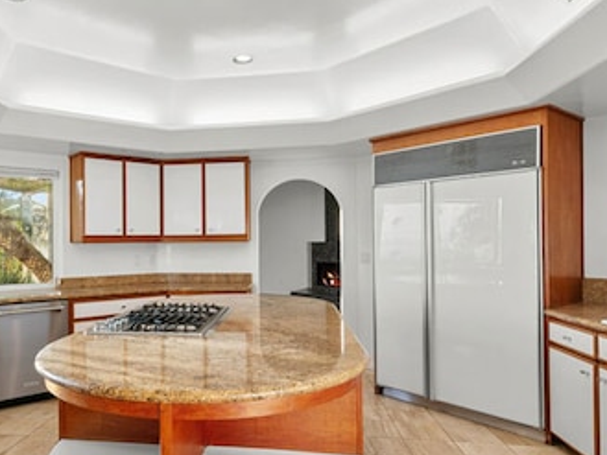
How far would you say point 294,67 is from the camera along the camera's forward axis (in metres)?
4.10

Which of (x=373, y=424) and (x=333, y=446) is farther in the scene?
(x=373, y=424)

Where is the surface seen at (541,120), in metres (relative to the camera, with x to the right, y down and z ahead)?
(1.44, -0.67, 3.58)

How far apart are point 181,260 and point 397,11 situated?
3.03m

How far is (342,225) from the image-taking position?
17.2 ft

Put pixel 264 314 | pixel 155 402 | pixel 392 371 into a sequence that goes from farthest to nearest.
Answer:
pixel 392 371 → pixel 264 314 → pixel 155 402

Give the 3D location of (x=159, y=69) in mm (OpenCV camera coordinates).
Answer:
(-1174, -1283, 3895)

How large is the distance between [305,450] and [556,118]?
2774mm

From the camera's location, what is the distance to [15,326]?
3.46m

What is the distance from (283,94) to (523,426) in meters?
2.97

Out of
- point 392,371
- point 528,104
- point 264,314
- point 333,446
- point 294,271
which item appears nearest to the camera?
point 333,446

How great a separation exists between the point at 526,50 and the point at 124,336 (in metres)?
2.76

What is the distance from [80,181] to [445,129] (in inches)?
117

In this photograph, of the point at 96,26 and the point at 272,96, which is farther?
the point at 272,96

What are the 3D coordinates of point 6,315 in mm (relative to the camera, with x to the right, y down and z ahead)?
(-2262, 679, 3413)

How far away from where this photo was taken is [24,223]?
414 centimetres

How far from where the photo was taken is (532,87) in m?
3.33

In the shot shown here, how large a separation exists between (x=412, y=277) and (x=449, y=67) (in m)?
1.53

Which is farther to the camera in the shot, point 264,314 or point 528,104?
point 528,104

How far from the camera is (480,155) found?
380 cm

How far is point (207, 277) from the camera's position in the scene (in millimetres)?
5051

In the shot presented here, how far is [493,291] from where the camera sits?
3.73m

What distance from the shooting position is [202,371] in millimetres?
1539
